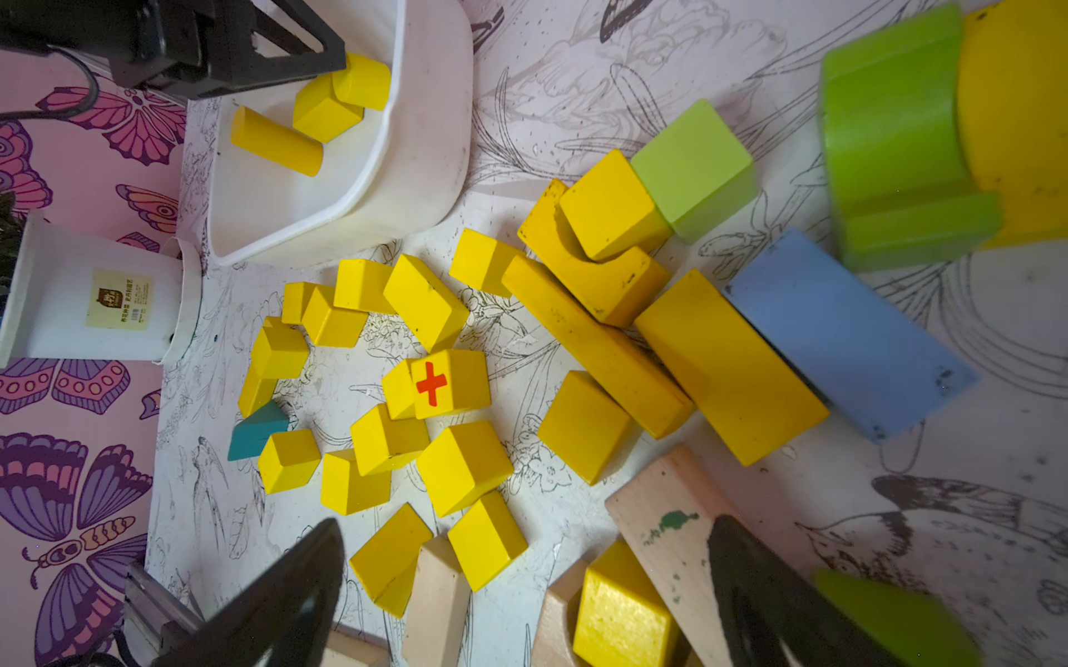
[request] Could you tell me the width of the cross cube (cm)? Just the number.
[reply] 3.8
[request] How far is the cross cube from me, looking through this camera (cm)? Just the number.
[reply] 18.4
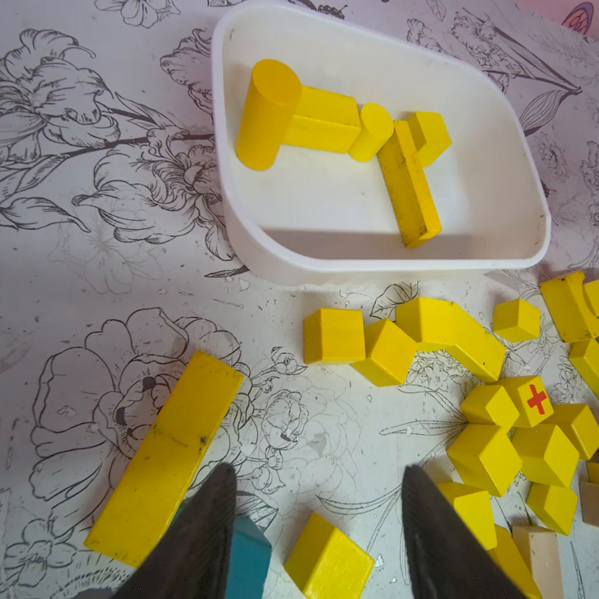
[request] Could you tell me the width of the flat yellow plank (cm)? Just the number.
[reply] 2.9
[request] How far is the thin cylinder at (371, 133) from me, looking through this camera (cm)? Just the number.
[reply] 25.6
